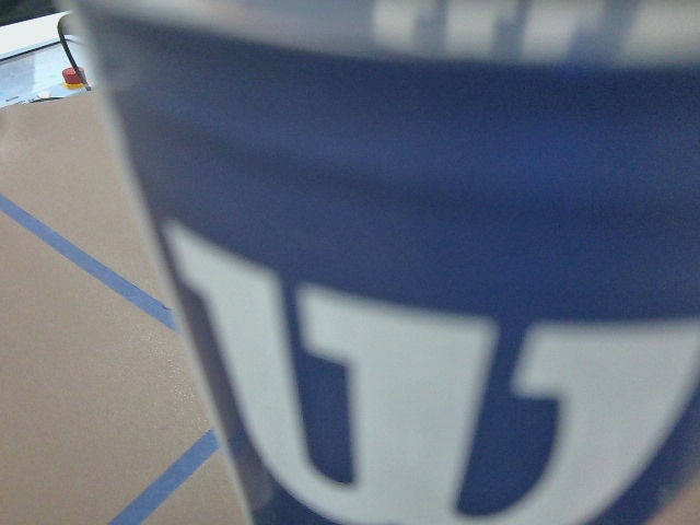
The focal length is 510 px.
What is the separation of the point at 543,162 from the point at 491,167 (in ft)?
0.036

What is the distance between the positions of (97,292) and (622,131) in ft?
0.943

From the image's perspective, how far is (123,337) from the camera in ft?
0.904

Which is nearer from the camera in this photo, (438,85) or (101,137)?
(438,85)

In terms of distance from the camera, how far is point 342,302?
4.20 inches

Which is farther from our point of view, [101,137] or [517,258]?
[101,137]

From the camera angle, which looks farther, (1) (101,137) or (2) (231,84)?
(1) (101,137)

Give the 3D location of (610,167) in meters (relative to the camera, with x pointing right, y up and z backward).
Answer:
(0.055, 0.020, -0.106)

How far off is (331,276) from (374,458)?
43 millimetres

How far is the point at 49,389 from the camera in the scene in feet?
0.819

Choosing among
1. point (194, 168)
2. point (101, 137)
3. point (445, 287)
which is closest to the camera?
point (445, 287)

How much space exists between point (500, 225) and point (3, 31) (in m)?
1.209

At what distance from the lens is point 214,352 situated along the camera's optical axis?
143 mm

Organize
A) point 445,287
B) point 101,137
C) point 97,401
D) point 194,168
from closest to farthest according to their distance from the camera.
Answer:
point 445,287 → point 194,168 → point 97,401 → point 101,137

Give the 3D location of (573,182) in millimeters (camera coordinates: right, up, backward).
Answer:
(46, 17, -105)

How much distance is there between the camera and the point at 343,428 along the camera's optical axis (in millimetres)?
113

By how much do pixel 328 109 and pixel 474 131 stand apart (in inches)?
1.23

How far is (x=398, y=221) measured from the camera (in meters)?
0.103

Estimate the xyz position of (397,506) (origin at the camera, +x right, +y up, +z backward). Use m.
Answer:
(0.011, -0.056, -0.117)

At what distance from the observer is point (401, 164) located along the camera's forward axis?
10.4cm

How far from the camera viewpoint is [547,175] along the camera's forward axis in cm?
10.5

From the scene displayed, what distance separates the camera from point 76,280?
1.014 feet

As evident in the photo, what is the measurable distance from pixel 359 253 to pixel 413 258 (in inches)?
0.44
